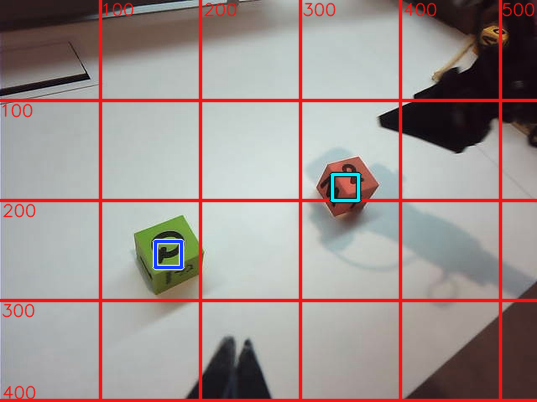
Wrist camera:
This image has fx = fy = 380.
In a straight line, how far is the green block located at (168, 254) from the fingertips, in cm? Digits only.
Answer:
29.4
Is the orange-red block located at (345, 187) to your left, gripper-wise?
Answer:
no
